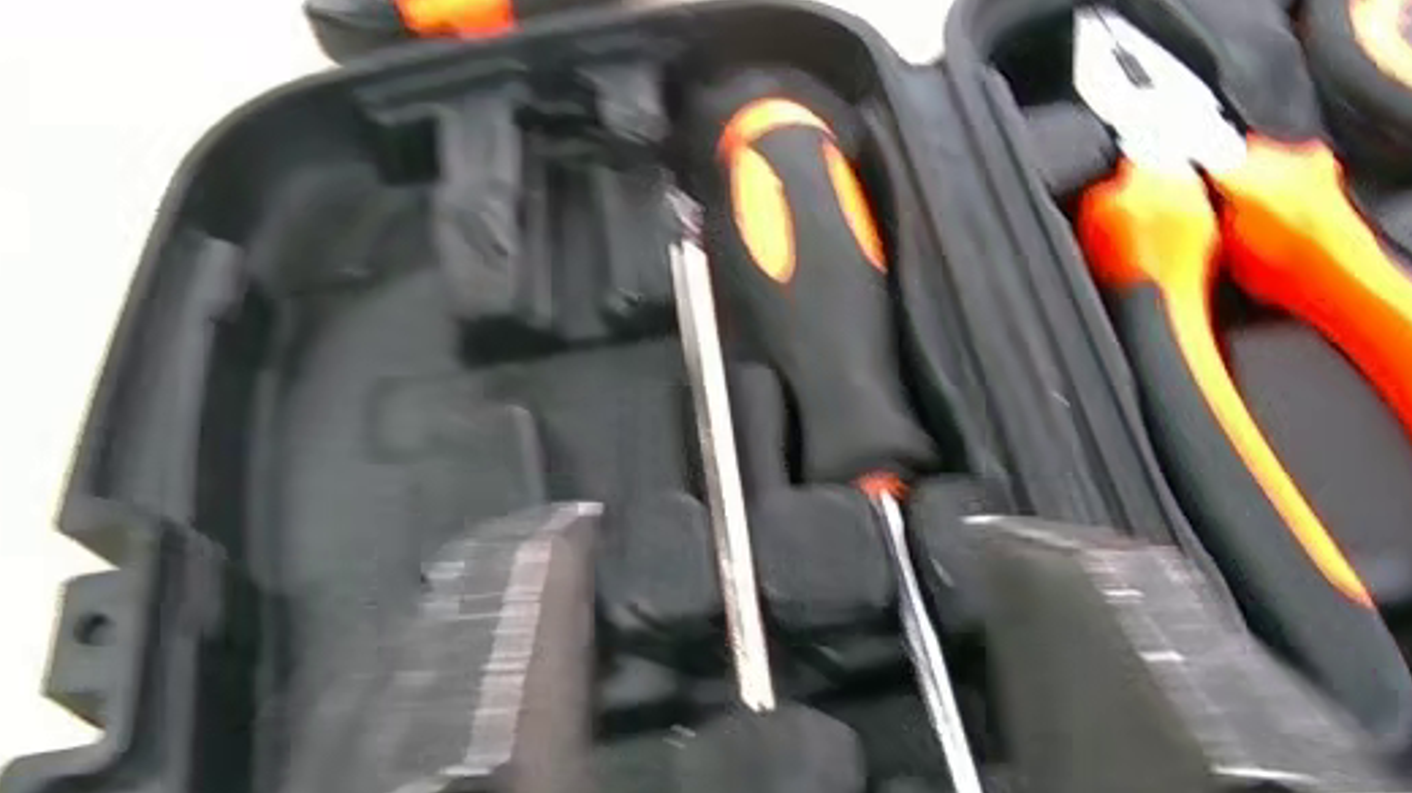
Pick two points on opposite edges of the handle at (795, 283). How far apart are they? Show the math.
True size: about 2.6 cm
Edge pixels: (733, 303), (884, 257)
Apparent size = sqrt((884 - 733)^2 + (303 - 257)^2) = 158 px
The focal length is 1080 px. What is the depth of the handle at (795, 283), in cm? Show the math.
Depth = focal length * true size / apparent size = 1080 * 2.6 / 158 = 17.8 cm
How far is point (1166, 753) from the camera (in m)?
0.070
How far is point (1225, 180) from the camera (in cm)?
17.5
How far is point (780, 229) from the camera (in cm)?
17.9
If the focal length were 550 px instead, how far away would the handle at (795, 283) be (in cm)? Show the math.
Depth = focal length * true size / apparent size = 550 * 2.6 / 158 = 9.1 cm
